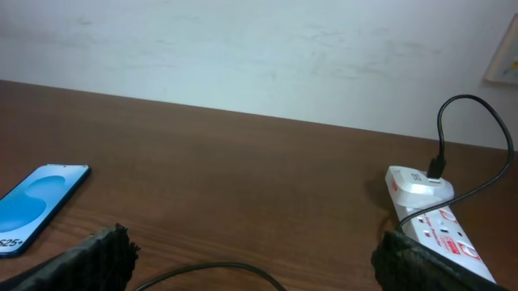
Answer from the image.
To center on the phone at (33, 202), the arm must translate left.
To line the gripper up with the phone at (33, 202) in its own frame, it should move 0.280 m left and 0.129 m down.
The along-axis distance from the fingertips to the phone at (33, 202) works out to 0.191 m.
